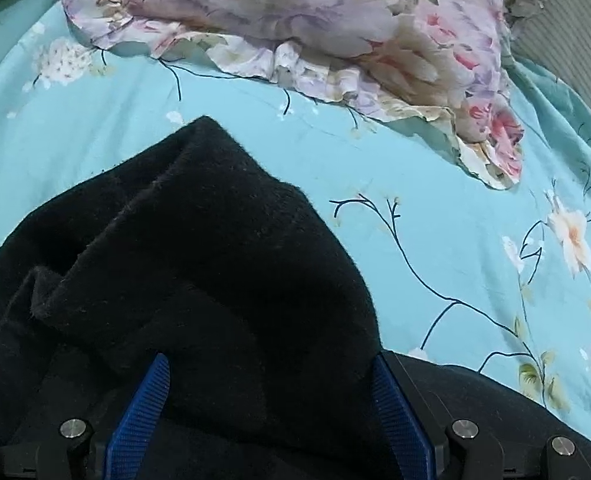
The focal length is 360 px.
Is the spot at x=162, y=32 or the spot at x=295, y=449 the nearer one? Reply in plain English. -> The spot at x=295, y=449, it seems.
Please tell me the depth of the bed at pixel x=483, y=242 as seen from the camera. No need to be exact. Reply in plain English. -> I'd estimate 27 cm.
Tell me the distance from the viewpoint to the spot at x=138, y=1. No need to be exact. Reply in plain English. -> Roughly 24 cm from the viewpoint.
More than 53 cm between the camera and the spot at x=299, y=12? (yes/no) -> no
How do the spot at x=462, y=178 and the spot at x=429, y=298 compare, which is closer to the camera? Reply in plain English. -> Closer: the spot at x=429, y=298
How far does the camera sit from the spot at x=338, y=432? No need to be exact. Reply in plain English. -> 13 cm.
